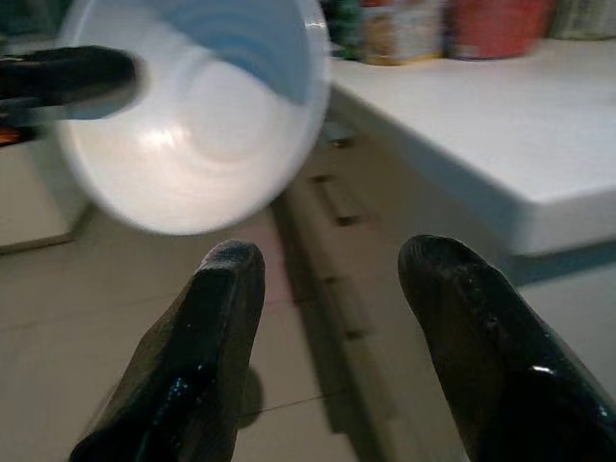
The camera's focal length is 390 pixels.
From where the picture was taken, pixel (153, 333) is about 0.065 m away.
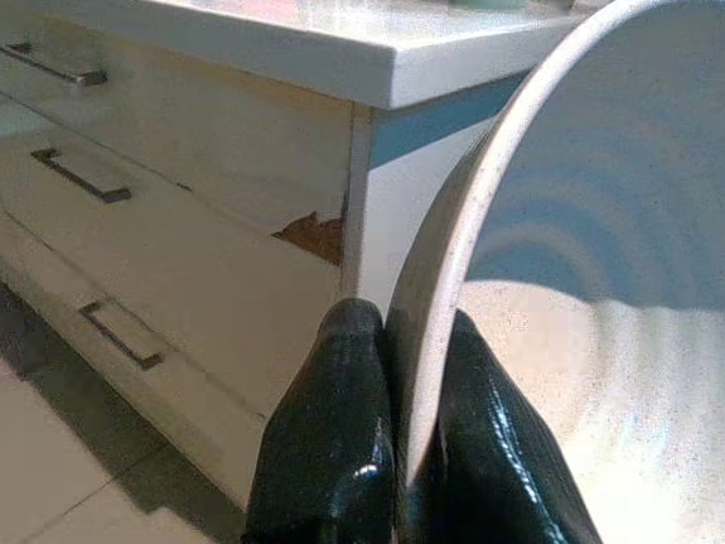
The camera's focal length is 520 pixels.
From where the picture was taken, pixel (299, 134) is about 0.374 m away.
